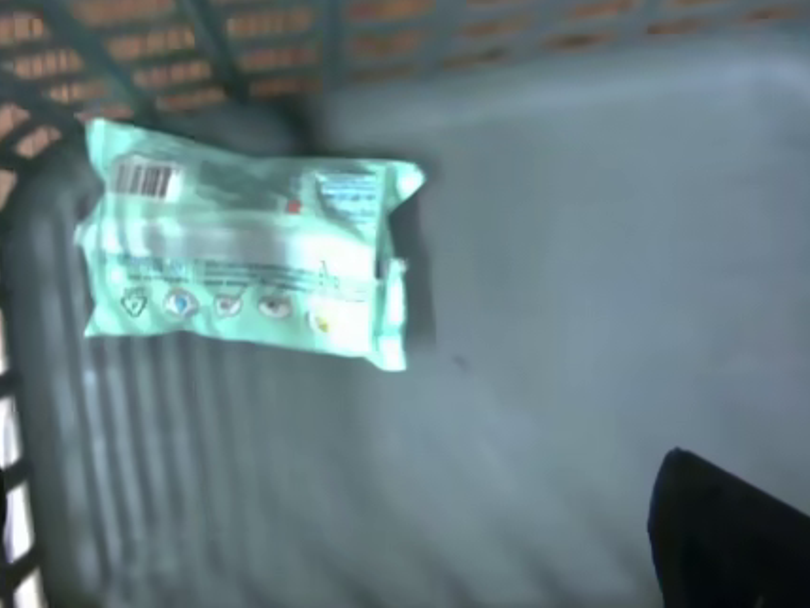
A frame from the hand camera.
Input: sideways move needed to align with the grey gridded bin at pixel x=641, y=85 in m?
Output: 0.132 m right
Input: Which direction, left or right, aligns the end effector with the pale green packet?
Output: left
Input: Seen from my wrist camera, is the grey gridded bin above or below my line, and how far in m?
Output: 0.030 m up
Input: Compute the depth of the pale green packet in camera coordinates. (in m)
Output: 0.224 m
Input: does the barcode fall within 0.31 m of gripper tips
(Y/N)
Output: Y
Input: How far must the end effector move forward until its tips are level with the grey gridded bin in m?
Output: 0.186 m
